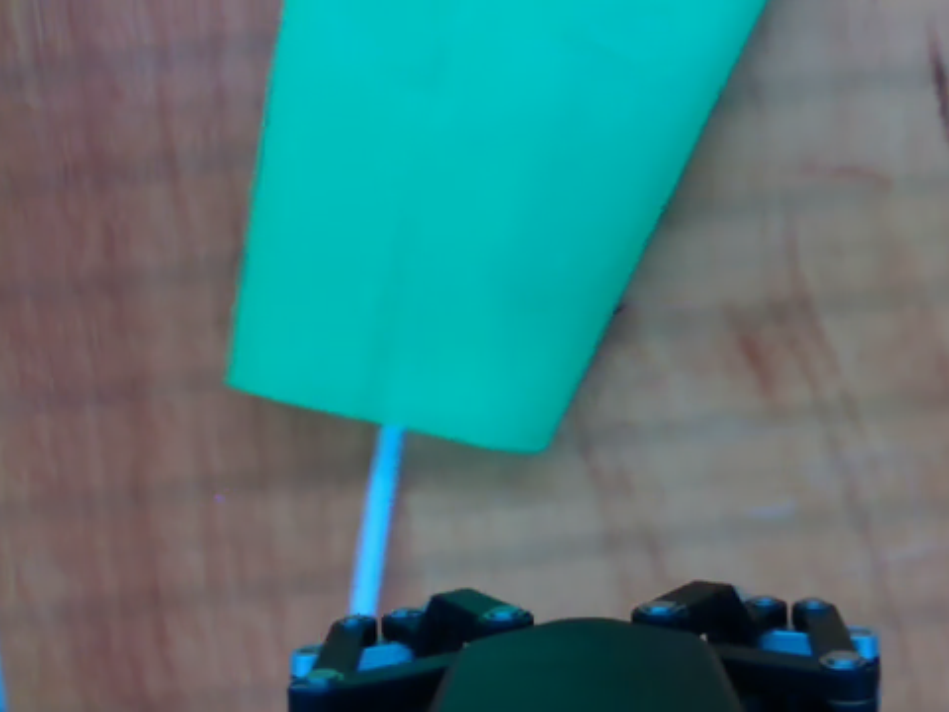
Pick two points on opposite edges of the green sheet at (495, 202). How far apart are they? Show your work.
Real size ~ 13.8 cm
Endpoints: (259, 163), (653, 229)
Size in pixels = sqrt((653 - 259)**2 + (229 - 163)**2) = 399 px
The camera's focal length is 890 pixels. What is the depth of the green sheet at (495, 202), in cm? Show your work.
Distance = focal length * real size / size in pixels = 890 * 13.8 / 399 = 30.8 cm
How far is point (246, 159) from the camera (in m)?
0.333
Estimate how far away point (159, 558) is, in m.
0.339
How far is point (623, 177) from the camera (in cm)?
30.8
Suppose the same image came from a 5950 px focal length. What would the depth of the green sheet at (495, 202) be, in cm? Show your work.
Distance = focal length * real size / size in pixels = 5950 * 13.8 / 399 = 205.8 cm
